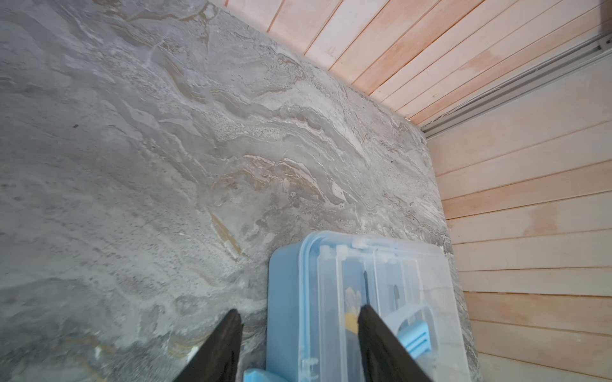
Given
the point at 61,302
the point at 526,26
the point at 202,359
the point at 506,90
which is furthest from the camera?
the point at 506,90

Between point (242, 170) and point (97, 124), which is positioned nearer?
point (97, 124)

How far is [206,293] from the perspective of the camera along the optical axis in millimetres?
194

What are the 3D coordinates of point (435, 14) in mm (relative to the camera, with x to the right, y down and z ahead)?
(232, -293, 367)

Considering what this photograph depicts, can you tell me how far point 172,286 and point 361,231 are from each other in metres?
0.267

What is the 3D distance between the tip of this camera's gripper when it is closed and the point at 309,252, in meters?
0.084

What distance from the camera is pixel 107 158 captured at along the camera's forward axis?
175mm

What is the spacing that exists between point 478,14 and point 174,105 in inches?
20.18

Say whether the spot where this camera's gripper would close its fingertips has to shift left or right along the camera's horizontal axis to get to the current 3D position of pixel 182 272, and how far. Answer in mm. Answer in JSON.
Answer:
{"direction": "left", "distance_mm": 102}

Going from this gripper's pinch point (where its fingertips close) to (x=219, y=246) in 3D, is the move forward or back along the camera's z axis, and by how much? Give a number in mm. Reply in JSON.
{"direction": "forward", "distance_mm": 116}

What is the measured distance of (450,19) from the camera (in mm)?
379

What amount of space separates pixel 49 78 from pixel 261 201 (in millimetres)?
194

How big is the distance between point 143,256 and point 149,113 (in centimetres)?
12.2

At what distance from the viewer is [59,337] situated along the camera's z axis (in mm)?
138

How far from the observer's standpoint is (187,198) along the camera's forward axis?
0.204m

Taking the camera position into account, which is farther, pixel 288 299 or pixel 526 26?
pixel 526 26

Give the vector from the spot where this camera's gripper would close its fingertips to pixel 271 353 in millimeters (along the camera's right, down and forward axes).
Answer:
(-25, 86, 106)

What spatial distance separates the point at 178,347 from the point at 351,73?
19.93 inches

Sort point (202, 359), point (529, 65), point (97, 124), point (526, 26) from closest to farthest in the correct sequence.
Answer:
point (202, 359) < point (97, 124) < point (526, 26) < point (529, 65)

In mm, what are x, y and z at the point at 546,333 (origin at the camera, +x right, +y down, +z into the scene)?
(547, 281, 473)

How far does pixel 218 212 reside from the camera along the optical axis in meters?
0.218

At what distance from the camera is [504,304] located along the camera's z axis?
0.529 meters

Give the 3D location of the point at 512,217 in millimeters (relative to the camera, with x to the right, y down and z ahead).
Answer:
(526, 47, 530)

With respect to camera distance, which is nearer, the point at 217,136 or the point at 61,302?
the point at 61,302

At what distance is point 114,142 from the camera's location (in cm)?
18.0

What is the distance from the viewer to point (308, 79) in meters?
0.360

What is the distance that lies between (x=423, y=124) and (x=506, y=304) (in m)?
0.495
